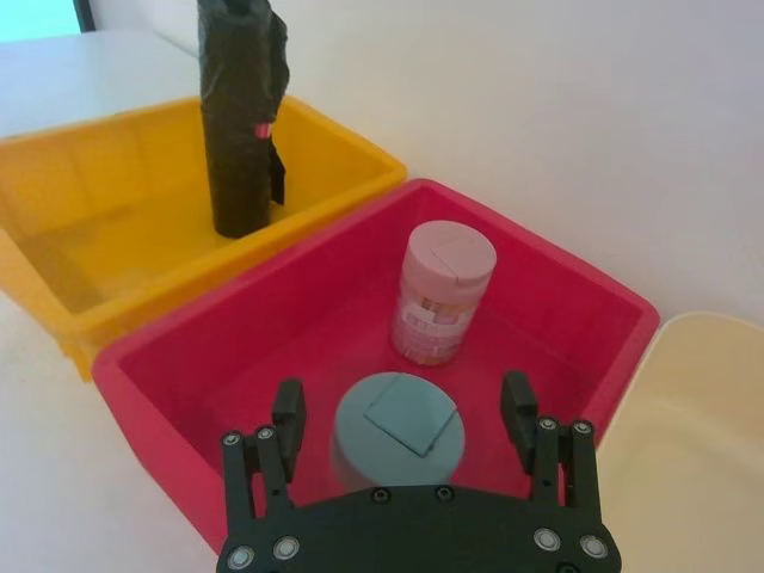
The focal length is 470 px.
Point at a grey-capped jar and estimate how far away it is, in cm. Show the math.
Position in the image: (394, 433)
Edge pixels: (334, 434), (464, 425)
Size in pixels = sqrt((464 - 334)^2 + (434 - 425)^2) = 130 px
Actual size: about 4.9 cm
Distance from the camera = focal length * actual size / size in pixels = 470 * 4.9 / 130 = 17.7 cm
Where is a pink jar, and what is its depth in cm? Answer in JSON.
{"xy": [441, 293], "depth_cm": 24.9}
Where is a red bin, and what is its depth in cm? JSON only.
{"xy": [180, 400], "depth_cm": 24.1}
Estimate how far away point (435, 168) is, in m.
0.449
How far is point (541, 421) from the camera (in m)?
0.147
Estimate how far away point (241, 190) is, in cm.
32.9
